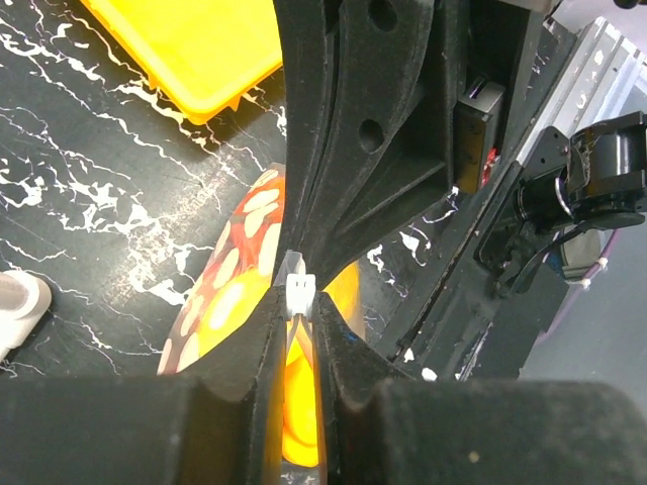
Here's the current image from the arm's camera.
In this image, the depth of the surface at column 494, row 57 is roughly 12.6 centimetres.
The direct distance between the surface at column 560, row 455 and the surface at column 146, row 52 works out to 37.4 centimetres.
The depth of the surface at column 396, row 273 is 43.4 centimetres.
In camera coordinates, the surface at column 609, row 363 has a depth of 49.6 centimetres.
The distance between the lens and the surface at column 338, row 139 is 13.0 centimetres.
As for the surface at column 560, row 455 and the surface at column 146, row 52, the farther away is the surface at column 146, row 52.
